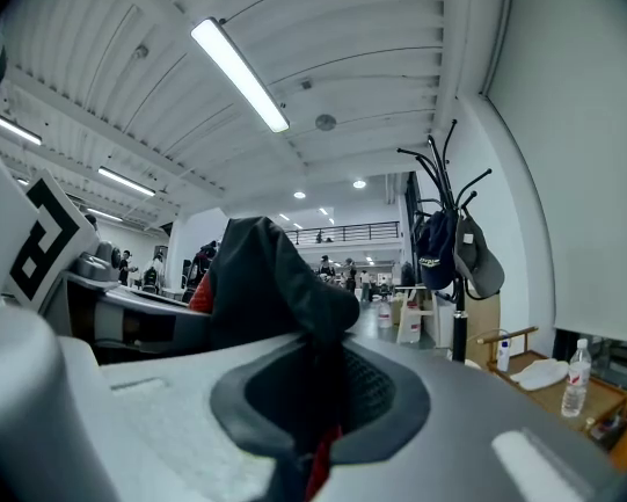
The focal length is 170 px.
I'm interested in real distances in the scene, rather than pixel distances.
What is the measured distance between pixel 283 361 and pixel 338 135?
7.972 feet

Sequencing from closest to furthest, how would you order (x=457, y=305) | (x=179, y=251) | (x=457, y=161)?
(x=457, y=305)
(x=457, y=161)
(x=179, y=251)

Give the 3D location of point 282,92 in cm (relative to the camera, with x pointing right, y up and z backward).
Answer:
(-34.0, 157.6, -136.3)

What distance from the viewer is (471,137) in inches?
38.19

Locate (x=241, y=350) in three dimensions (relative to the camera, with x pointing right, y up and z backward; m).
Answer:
(-0.034, -0.046, -0.073)

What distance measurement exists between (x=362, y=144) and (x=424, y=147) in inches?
35.95

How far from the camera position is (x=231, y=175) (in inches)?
111.03

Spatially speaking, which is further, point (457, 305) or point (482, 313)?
point (482, 313)

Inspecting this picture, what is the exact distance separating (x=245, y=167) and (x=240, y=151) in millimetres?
416

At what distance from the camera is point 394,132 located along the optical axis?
5.935 feet

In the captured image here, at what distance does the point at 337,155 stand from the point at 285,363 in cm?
270.8

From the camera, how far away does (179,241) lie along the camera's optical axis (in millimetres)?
3610

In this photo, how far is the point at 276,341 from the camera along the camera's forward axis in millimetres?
86

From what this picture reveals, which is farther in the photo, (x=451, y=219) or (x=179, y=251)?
(x=179, y=251)

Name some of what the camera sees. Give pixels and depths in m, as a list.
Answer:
- rack (459, 332): 0.456 m

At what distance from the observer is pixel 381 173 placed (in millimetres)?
2277

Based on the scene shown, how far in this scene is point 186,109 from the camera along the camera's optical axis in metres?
1.377

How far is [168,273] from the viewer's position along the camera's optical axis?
350.4 centimetres
